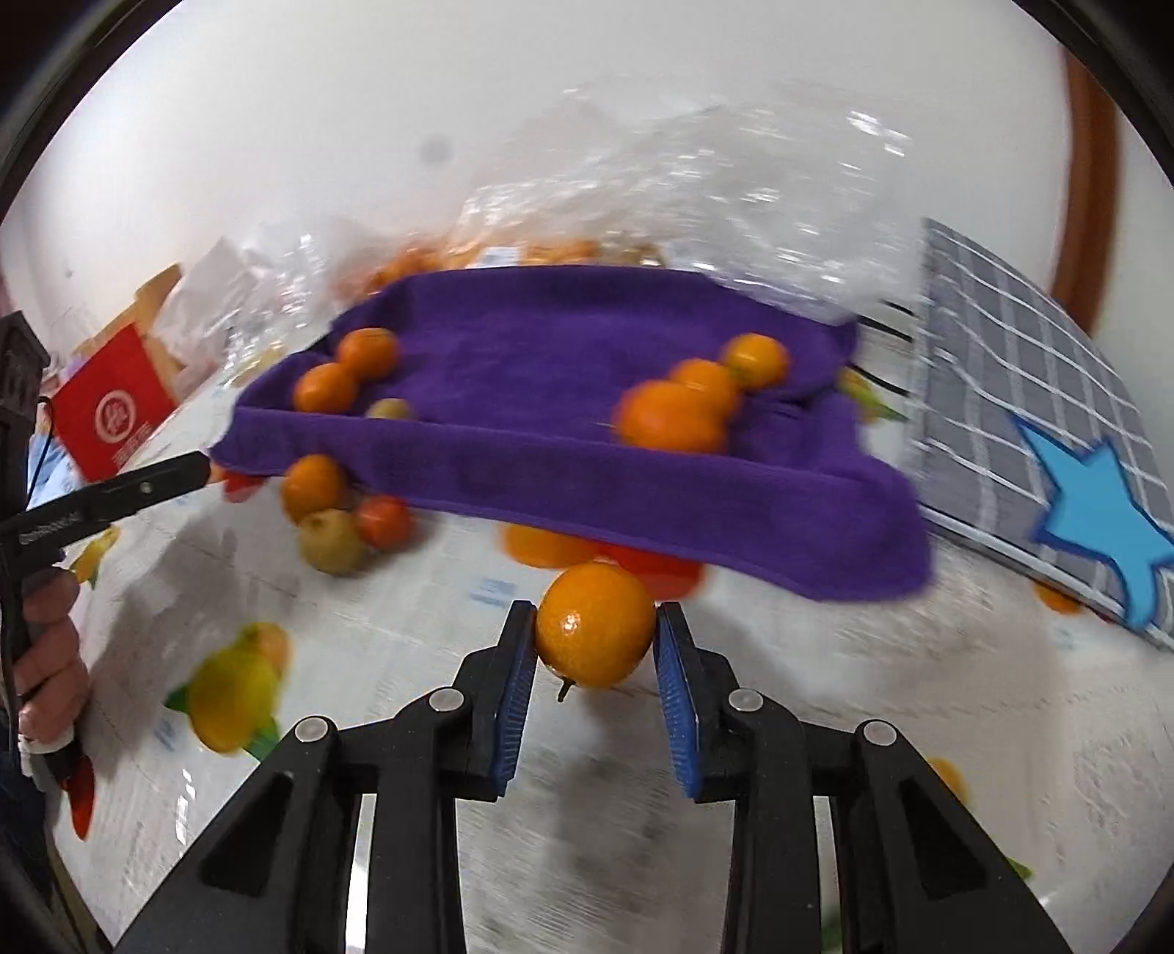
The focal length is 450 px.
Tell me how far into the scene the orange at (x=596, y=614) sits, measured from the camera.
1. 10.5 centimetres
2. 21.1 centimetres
1. 10.5 centimetres
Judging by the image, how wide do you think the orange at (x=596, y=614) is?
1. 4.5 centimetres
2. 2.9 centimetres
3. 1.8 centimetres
2. 2.9 centimetres
